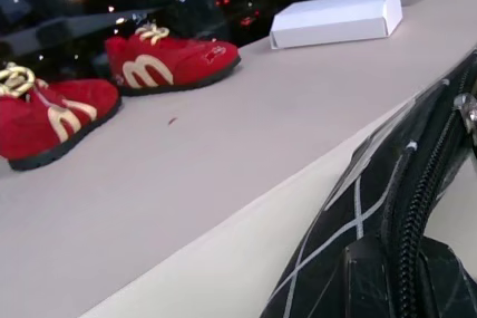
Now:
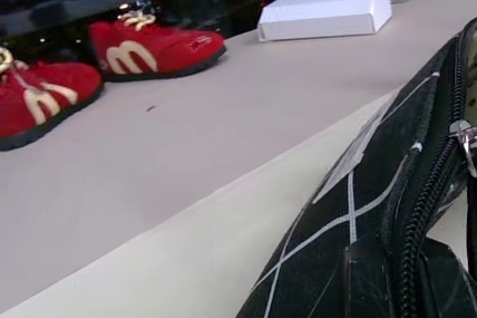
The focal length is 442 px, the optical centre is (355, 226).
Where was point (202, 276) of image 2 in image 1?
[246, 288]
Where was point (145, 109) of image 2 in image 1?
[166, 123]
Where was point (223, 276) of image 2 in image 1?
[268, 287]
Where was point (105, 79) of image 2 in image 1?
[121, 94]
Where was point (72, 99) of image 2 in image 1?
[93, 116]
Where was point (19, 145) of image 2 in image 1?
[44, 163]
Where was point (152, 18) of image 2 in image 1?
[166, 31]
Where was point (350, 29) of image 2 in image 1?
[362, 34]
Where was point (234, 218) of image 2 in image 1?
[271, 228]
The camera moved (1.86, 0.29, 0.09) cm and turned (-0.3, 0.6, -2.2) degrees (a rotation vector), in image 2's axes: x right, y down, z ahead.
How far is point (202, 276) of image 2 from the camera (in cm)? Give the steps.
Match in image 1: (246, 288)
Lens distortion: small
Without the rotation = (246, 288) rotated by (0.3, -0.6, 2.2) degrees = (239, 281)
Parallax in x = 239 − 202 = 37 px
Pixels from centre = 239 − 355 = -116 px
Depth = (focal length × move right − pixels from centre × move ahead) / parallax = (442 × 1.86 − (-116) × 0.09) / 37 = (822.12 − (-10.44)) / 37 = 832.56 / 37 = 22.5 cm
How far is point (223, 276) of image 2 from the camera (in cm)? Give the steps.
Match in image 1: (268, 287)
Lens distortion: small
Without the rotation = (268, 287) rotated by (0.3, -0.6, 2.2) degrees = (261, 281)
Parallax in x = 261 − 223 = 38 px
Pixels from centre = 261 − 355 = -94 px
Depth = (focal length × move right − pixels from centre × move ahead) / parallax = (442 × 1.86 − (-94) × 0.09) / 38 = (822.12 − (-8.46)) / 38 = 830.58 / 38 = 21.9 cm
